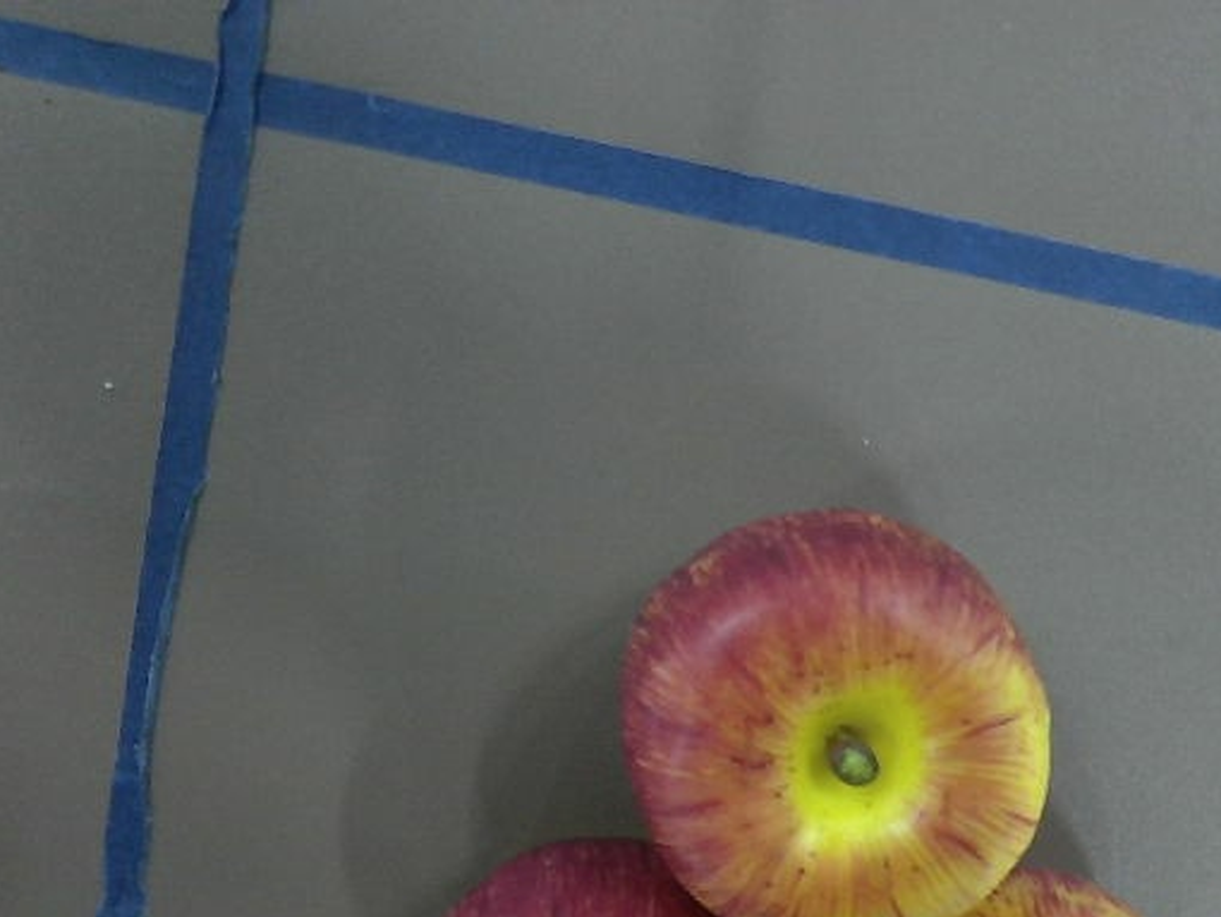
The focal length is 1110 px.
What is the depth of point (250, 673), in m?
0.22
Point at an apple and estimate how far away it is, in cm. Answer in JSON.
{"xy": [834, 695], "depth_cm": 16.3}
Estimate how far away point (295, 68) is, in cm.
20.7
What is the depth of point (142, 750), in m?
0.22
